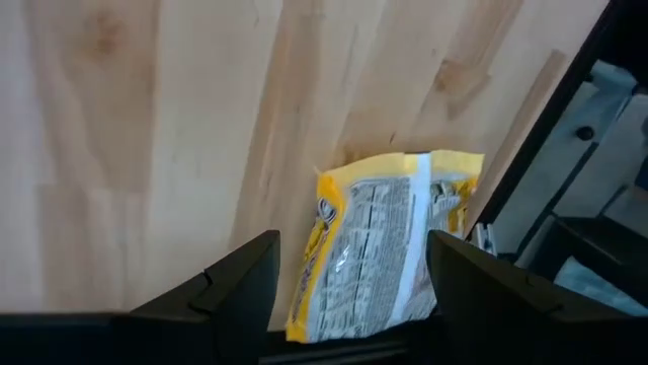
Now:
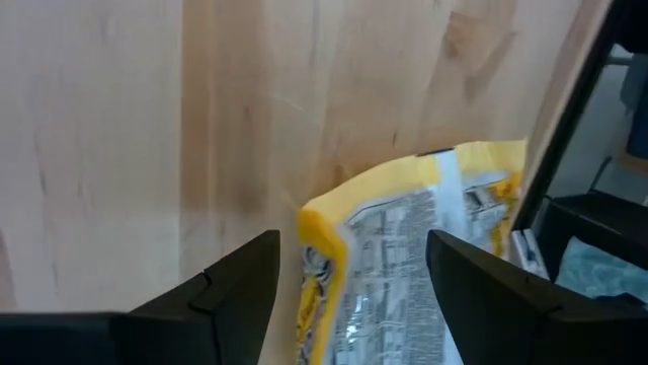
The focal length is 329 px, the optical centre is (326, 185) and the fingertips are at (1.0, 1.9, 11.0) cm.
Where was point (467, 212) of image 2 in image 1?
[431, 196]
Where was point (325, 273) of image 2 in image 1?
[330, 217]
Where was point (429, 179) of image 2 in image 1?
[409, 170]
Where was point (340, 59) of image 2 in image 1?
[362, 84]
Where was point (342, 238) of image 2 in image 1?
[344, 197]
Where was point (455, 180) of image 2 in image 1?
[426, 174]
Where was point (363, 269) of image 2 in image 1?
[355, 221]
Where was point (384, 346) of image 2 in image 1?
[360, 276]
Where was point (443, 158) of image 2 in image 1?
[422, 158]
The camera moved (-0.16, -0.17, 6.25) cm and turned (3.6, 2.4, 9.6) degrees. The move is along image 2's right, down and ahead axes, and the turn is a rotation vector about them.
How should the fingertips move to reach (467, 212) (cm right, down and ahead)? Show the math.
Match in image 1: (431, 196)
Lens distortion: small
With the camera's turn undone = (431, 196) rotated by (-3.6, -2.4, -9.6) degrees = (418, 200)
Shift in x = 418 - 467 = -49 px
Pixels from centre = 418 - 326 = 92 px
Depth = (focal length * move right - pixels from centre * move ahead) / shift = (329 * (-0.16) - 92 * 6.25) / (-49) = (-52.64 - 575) / (-49) = -627.64 / (-49) = 12.8 cm
Right of the camera = (x - centre x) * depth / focal length = (467 - 326) * 12.8 / 329 = 5.5 cm
Down from the camera = (y - centre y) * depth / focal length = (212 - 185) * 12.8 / 329 = 1.1 cm
From the fingertips = (right, down, depth) - fingertips = (5.5, 1.1, 12.8) - (1.0, 1.9, 11.0) = (4.5, -0.8, 1.8) cm
Between the fingers? no
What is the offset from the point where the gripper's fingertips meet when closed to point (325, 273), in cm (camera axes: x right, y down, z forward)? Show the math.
Match in image 1: (330, 217)
Lens distortion: small
With the camera's turn undone = (330, 217) rotated by (-3.6, -2.4, -9.6) degrees = (323, 238)
Shift in y = 238 - 273 = -35 px
Pixels from centre = 238 - 185 = 53 px
Depth = (focal length * move down - pixels from centre * move ahead) / shift = (329 * (-0.17) - 53 * 6.25) / (-35) = (-55.93 - 331.25) / (-35) = -387.18 / (-35) = 11.1 cm
Right of the camera = (x - centre x) * depth / focal length = (325 - 326) * 11.1 / 329 = 0.0 cm
Down from the camera = (y - centre y) * depth / focal length = (273 - 185) * 11.1 / 329 = 3.0 cm
From the fingertips = (right, down, depth) - fingertips = (0.0, 3.0, 11.1) - (1.0, 1.9, 11.0) = (-1.0, 1.1, 0.1) cm
Between the fingers? maybe
